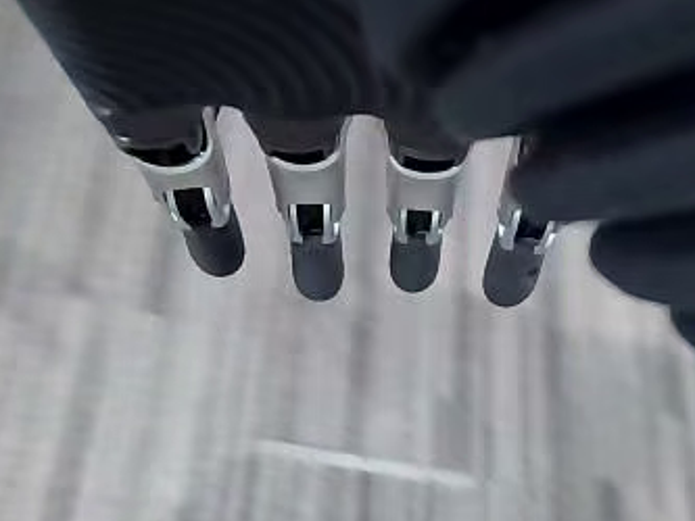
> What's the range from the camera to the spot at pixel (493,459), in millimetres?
roughly 675 millimetres
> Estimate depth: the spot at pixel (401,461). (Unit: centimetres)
roughly 64.7 centimetres
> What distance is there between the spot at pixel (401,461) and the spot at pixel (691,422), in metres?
roughly 0.420 metres
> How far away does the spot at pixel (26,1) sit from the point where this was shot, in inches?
roughly 3.2 inches
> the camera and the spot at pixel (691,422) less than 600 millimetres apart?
no
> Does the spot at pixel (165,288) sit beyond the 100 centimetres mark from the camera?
no
